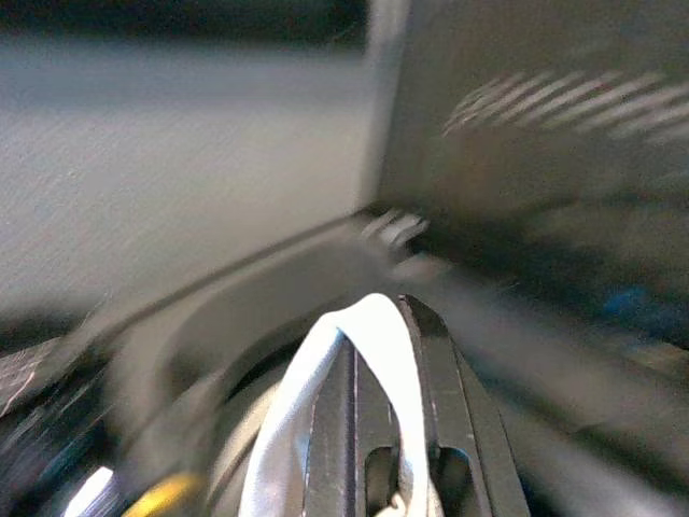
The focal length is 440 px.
Point (45, 251) is less than 0.2 m from camera, true? Write 1 for yes and 0 for no.
0

Give me the range from the camera to point (182, 235). Tell me briefly.
It's roughly 0.499 m from the lens.

How much distance lies between point (257, 331) and point (45, 251), point to point? Tell me briefly.
roughly 0.229 m

Please identify which of point (431, 353) and point (401, 83) is nearest the camera. Tell me briefly.
The nearer one is point (431, 353).

